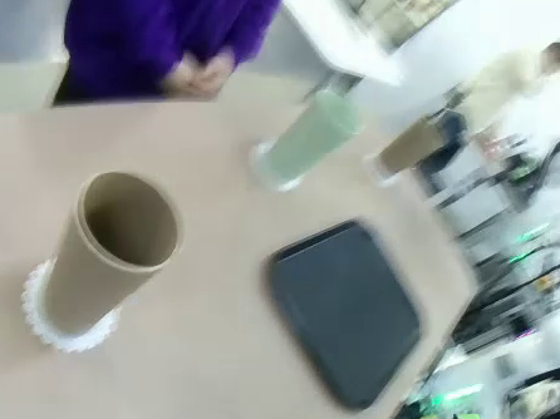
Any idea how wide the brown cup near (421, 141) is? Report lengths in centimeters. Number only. 7.6
